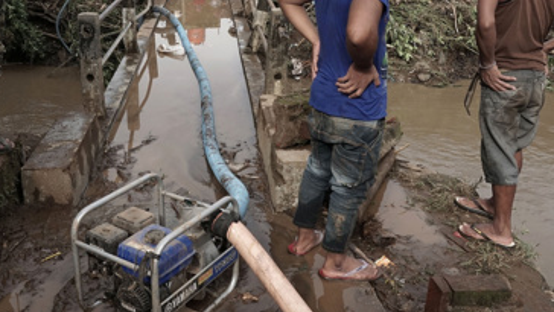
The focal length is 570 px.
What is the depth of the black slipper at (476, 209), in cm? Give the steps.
Edges: (453, 203), (494, 205)
Physical span parallel to the image plane ~ 28.5 cm
Span in pixels = sqrt((494 - 453)**2 + (205 - 203)**2) = 41 px
Depth = focal length * physical span / span in pixels = 570 * 28.5 / 41 = 396.2 cm
